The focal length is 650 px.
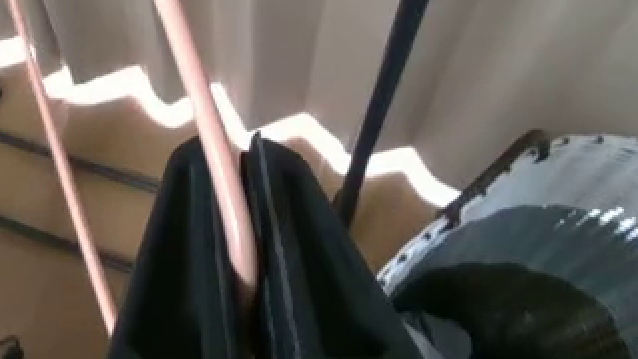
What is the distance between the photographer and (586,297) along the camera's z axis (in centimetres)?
98.1

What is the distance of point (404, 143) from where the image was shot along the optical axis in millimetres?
1198

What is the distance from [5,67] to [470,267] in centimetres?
91.2

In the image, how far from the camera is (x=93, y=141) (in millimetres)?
1137

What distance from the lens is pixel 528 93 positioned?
105.3 cm

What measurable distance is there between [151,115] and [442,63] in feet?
1.68

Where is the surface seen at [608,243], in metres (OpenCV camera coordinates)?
(0.370, 0.085, 0.935)

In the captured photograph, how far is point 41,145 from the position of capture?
1.12 m

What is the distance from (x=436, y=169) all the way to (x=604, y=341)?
38.4 cm

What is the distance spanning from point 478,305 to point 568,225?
176mm

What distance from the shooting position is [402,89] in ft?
3.50

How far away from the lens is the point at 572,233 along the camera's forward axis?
97.3cm

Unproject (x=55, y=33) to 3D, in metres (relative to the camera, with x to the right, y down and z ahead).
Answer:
(-0.452, -0.254, 1.063)

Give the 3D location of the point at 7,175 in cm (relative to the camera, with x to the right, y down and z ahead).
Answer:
(-55.9, -0.7, 109.2)

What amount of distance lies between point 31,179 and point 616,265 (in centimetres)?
91.2

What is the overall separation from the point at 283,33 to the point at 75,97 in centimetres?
44.1

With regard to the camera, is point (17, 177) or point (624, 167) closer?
point (624, 167)

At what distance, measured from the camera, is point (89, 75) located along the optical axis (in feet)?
3.78

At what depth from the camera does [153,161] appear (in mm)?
1139
